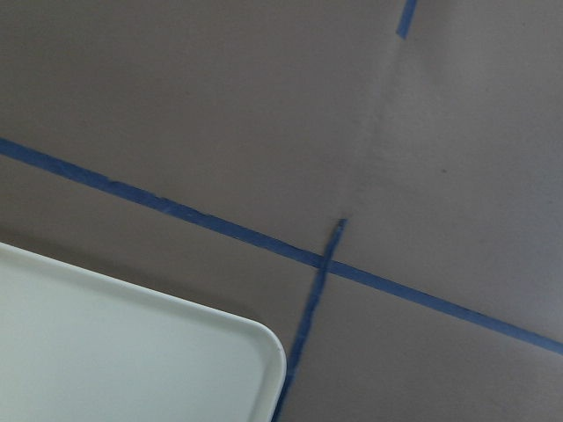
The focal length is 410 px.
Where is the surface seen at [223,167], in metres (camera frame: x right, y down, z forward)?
(-0.043, -0.033, 0.297)

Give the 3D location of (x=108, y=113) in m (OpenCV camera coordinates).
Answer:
(-0.118, -0.068, 0.277)

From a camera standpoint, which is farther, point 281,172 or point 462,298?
point 462,298

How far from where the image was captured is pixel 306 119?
1.048 ft

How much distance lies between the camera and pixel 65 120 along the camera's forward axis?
26.9 centimetres

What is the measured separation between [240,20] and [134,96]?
0.328ft

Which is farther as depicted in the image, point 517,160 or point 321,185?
point 517,160

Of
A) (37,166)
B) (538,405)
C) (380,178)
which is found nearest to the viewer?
(37,166)

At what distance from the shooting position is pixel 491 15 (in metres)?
0.383

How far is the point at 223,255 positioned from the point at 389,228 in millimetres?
137

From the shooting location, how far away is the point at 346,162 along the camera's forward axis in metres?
0.326

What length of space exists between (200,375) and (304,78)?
233 millimetres

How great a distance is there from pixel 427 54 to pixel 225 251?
246 mm

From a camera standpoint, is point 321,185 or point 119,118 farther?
point 321,185

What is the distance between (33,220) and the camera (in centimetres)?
25.9

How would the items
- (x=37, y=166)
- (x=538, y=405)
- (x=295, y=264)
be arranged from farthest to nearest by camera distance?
1. (x=538, y=405)
2. (x=295, y=264)
3. (x=37, y=166)

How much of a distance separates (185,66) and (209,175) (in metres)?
0.081

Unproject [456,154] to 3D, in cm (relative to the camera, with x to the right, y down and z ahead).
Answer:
(15.2, -5.2, 35.8)

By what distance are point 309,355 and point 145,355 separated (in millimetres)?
116

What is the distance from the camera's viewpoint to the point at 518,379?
0.359 meters

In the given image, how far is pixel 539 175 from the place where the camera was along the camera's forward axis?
1.262ft

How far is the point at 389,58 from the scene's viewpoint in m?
0.346

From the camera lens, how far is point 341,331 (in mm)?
314
